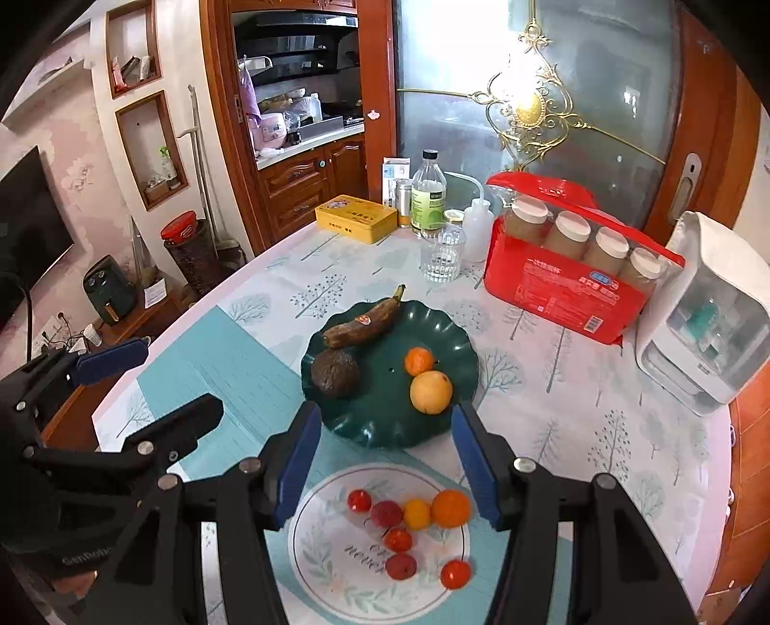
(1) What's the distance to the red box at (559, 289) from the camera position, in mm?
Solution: About 403 millimetres
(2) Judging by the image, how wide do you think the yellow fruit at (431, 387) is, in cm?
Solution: About 5.0 centimetres
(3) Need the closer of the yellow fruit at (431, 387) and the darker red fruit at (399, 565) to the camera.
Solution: The darker red fruit
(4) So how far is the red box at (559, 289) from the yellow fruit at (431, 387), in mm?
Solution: About 263 millimetres
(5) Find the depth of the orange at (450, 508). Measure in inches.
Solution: About 10.1 inches
